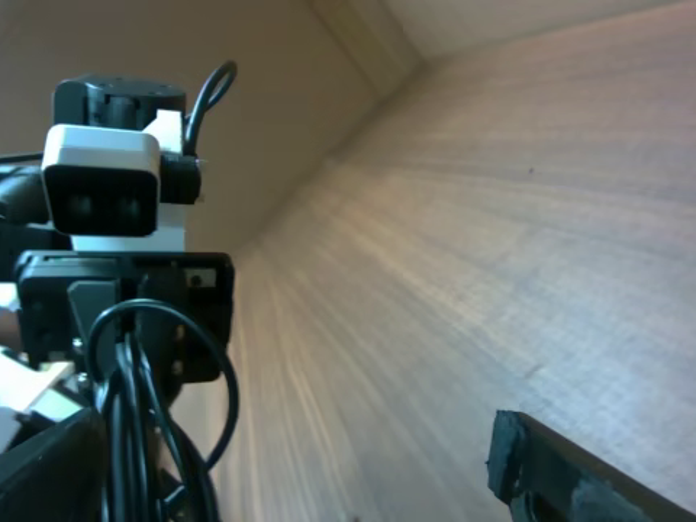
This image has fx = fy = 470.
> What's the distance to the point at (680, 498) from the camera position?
21.3 centimeters
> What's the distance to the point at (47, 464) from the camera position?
6.8 centimeters
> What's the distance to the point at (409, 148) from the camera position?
68.6 centimeters
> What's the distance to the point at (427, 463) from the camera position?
30.6 centimeters
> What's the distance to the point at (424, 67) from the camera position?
91.0 centimeters
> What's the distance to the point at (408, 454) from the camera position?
31.9 centimeters
